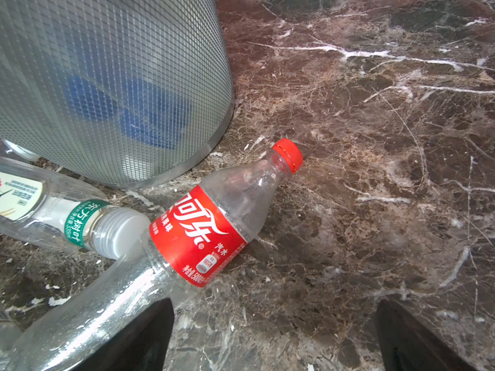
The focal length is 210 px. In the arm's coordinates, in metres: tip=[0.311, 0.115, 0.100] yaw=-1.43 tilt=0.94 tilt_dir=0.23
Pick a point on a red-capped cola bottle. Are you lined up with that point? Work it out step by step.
Red-capped cola bottle: pixel (203, 238)
Where the gripper would land if it went straight down: (282, 309)
Gap right in the image ~ -0.049 m
Gap up in the image ~ 0.040 m
Image right, in the arm's axes = (cos(yaw), sin(yaw)) = (cos(-1.43), sin(-1.43)) = (0.140, -0.990)
Image up, in the arm's axes = (-sin(yaw), cos(yaw)) = (0.990, 0.140)
Move = gap right * image right + gap up * image up = -0.049 * (0.140, -0.990) + 0.040 * (0.990, 0.140) = (0.033, 0.054) m
Target = tip + move = (0.311, 0.115) + (0.033, 0.054) = (0.344, 0.169) m
Length of the move = sqrt(0.033**2 + 0.054**2) = 0.063 m
Lined up (within 0.02 m)? 0.063 >= 0.02, so no
